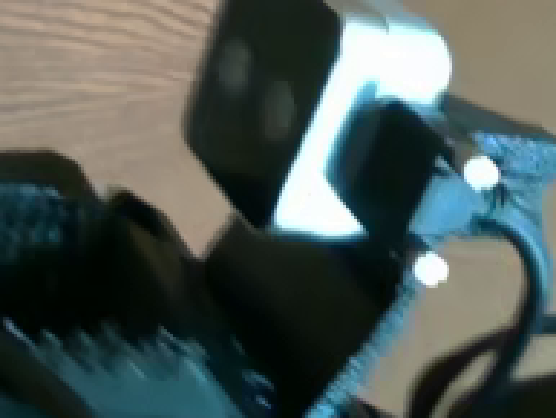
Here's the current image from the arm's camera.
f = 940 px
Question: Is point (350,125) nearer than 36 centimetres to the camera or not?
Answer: Yes

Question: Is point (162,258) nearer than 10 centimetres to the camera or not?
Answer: No

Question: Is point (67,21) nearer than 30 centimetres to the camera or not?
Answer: No

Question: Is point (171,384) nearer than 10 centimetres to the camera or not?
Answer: No

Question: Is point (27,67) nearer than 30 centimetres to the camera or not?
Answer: No

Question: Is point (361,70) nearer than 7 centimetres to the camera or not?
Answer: No

